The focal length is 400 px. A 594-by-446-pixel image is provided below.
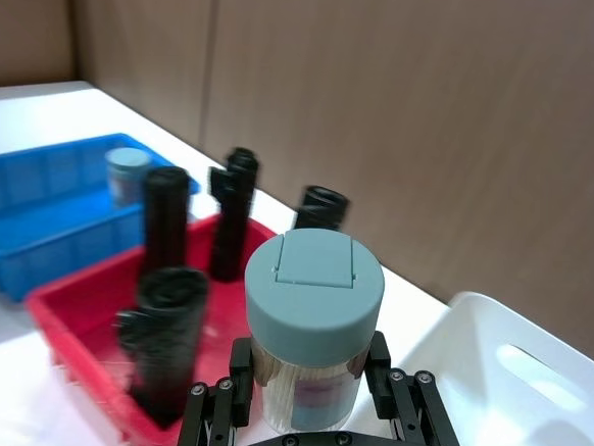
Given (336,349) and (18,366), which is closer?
(336,349)

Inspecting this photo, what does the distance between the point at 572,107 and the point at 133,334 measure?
0.427 meters

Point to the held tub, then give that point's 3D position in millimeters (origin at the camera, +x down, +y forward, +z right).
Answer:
(313, 315), at (28, 120, 5)

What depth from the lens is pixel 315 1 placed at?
0.506 metres

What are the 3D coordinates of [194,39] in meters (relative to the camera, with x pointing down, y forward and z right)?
(-0.300, 0.653, -0.167)

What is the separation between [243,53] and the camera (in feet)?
1.989

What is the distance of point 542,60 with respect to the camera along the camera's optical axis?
38.2 cm

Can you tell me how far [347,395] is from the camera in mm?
145

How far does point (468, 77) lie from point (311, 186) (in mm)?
214

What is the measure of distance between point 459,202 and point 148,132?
57.5cm

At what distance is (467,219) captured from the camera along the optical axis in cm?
48.8

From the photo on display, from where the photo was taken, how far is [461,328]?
0.397m

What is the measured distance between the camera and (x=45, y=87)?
811mm

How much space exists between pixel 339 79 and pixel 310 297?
455mm

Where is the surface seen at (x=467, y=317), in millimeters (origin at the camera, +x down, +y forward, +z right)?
(93, 390, 167)

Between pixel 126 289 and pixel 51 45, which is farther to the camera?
pixel 51 45

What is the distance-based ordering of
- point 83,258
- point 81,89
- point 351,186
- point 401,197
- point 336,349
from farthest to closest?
point 81,89 → point 351,186 → point 401,197 → point 83,258 → point 336,349

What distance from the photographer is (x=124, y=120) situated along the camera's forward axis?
776 millimetres
